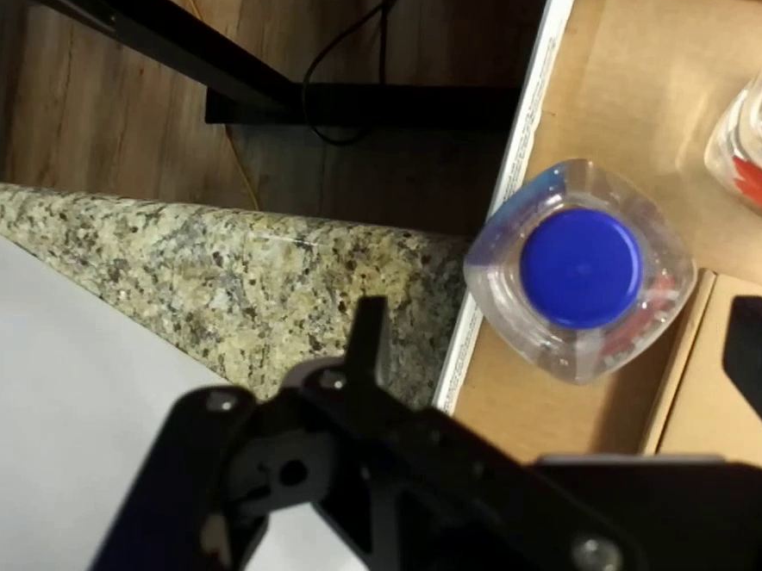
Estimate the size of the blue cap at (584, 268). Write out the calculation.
True size ~ 2.9 cm
Edge pixels: (520, 268), (642, 268)
Apparent size = 642 - 520 = 122 px
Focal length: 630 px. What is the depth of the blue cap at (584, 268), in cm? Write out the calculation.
Depth = focal length * true size / apparent size = 630 * 2.9 / 122 = 15.0 cm
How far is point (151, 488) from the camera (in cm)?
8.8
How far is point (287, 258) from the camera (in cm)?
36.3
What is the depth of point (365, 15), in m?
1.272
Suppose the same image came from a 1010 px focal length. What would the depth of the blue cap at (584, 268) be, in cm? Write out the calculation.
Depth = focal length * true size / apparent size = 1010 * 2.9 / 122 = 24.0 cm
